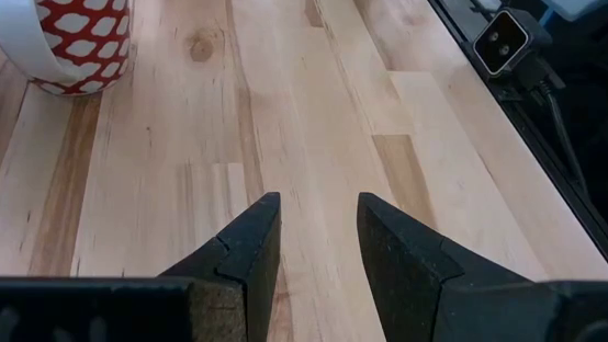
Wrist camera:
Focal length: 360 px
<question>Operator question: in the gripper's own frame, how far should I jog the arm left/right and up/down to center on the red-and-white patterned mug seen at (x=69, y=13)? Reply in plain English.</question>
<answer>The in-plane displacement from the gripper axis to the red-and-white patterned mug seen at (x=69, y=13) amounts to 12.2 cm left and 5.9 cm up.</answer>
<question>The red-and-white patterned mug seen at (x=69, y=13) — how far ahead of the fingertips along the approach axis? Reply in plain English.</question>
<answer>In the gripper's forward direction, the gap from the tips to the red-and-white patterned mug seen at (x=69, y=13) measures 9.1 cm.</answer>
